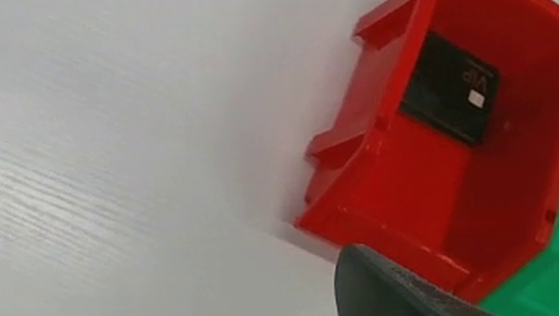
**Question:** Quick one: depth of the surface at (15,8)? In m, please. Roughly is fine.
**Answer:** 0.38 m

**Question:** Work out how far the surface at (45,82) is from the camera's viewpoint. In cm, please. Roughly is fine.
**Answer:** 38 cm

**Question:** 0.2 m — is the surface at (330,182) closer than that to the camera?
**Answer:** no

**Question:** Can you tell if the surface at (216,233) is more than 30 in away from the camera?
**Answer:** no

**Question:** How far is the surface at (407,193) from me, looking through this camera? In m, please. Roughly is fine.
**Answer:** 0.46 m

